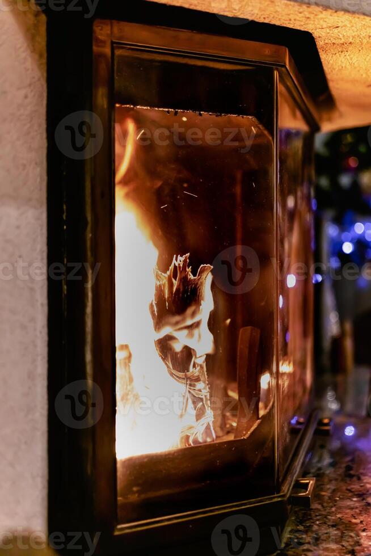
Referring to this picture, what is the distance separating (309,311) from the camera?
344cm

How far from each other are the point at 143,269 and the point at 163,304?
0.18m

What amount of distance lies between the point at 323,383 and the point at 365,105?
3.15m

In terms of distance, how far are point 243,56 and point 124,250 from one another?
987 millimetres

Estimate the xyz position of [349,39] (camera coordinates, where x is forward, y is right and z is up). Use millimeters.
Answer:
(2197, 757, 1097)

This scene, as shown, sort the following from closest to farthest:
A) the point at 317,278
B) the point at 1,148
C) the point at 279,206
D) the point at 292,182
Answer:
the point at 1,148 < the point at 279,206 < the point at 292,182 < the point at 317,278

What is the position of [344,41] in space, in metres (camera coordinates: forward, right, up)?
(2.21, 0.74, 1.10)

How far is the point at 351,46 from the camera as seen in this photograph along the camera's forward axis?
227 cm

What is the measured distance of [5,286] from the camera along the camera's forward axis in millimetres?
1916

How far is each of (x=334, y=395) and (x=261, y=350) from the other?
2.78 metres

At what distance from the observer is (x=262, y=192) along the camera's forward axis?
220cm

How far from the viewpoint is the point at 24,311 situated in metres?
1.94

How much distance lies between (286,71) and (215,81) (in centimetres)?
38

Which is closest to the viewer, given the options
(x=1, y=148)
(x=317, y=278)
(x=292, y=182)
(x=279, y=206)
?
(x=1, y=148)

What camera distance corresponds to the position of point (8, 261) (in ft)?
6.28

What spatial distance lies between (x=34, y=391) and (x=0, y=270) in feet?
1.67

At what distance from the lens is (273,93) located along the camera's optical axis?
7.13 feet

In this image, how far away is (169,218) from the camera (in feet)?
6.91

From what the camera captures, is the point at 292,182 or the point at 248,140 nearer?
the point at 248,140

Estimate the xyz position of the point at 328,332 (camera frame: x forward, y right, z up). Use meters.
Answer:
(6.90, 2.07, -0.79)

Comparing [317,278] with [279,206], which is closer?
[279,206]

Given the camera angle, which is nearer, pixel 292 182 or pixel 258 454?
pixel 258 454

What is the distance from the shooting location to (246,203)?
2201 millimetres
